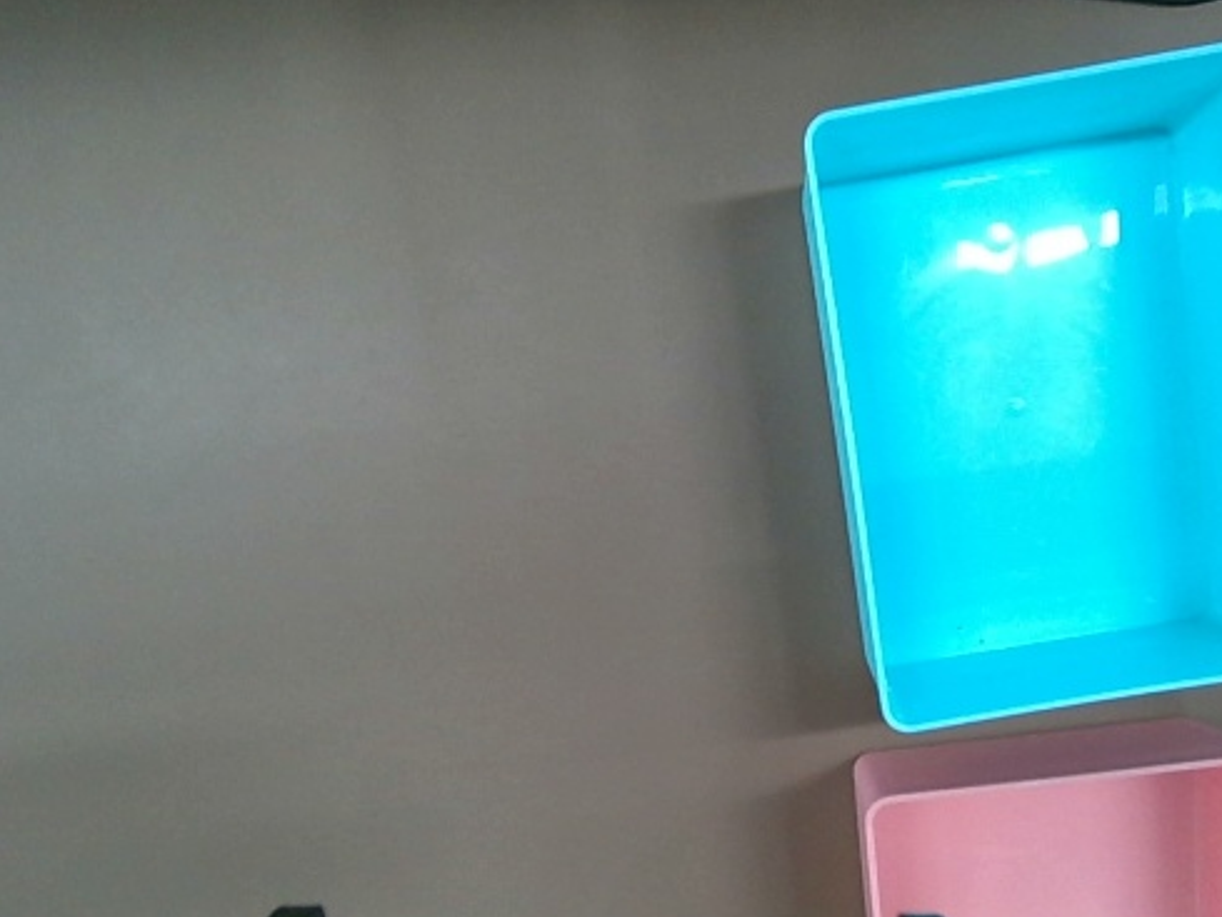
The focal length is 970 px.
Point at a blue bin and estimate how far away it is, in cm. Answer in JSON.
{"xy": [1058, 261], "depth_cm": 57.3}
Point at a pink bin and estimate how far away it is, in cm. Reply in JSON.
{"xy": [1113, 868], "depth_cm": 62.9}
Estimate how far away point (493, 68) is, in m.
0.56
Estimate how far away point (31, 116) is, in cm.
56.3
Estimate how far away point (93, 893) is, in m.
0.64
